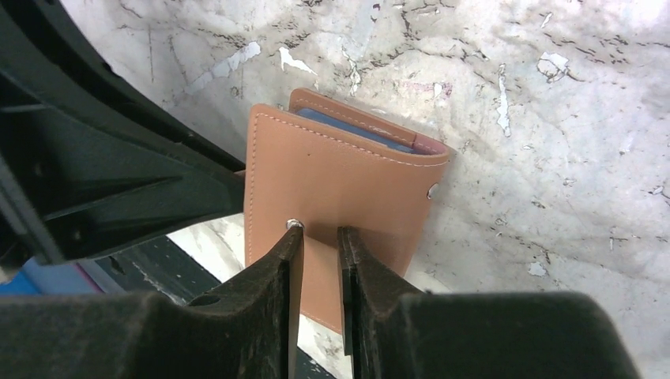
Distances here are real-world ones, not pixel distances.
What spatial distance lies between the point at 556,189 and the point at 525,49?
0.048m

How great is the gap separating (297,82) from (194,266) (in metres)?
0.182

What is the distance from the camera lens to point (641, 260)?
11.1cm

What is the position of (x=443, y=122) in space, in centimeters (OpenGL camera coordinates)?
(3.9, 2.5, -12.6)

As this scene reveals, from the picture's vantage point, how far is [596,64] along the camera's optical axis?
0.319ft

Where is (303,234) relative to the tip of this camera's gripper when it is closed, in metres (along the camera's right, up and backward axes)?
(-0.008, -0.001, -0.005)

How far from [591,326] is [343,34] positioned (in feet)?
0.414

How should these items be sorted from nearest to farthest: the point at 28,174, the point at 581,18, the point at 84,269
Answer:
the point at 581,18 → the point at 28,174 → the point at 84,269

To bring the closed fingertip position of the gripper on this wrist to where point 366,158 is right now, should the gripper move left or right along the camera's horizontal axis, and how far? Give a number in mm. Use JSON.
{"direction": "right", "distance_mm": 18}

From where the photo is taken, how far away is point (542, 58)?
0.339 ft

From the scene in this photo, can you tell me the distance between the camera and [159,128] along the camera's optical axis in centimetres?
15.2

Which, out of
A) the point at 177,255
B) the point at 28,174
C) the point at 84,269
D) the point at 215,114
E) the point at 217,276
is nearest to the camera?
the point at 28,174

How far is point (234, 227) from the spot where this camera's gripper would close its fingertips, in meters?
0.091

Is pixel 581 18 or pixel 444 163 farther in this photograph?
pixel 444 163

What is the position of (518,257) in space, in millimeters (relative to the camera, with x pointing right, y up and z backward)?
(70, -25, -131)

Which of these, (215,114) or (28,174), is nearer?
(28,174)

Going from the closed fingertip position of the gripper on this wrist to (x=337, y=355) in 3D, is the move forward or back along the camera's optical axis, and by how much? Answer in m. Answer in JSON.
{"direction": "forward", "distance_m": 0.066}

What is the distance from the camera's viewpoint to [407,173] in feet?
0.408

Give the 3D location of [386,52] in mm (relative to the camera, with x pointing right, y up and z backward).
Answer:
(18, 52, -126)

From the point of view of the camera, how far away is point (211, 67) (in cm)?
17.4

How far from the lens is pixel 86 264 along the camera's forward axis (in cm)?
38.7

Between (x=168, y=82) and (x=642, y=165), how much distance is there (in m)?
0.217

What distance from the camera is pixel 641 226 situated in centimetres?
10.7

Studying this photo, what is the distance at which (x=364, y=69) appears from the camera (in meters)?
0.133

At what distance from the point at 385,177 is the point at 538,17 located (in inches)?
2.67

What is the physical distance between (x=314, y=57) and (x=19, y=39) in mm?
97

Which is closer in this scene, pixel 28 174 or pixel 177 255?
pixel 28 174
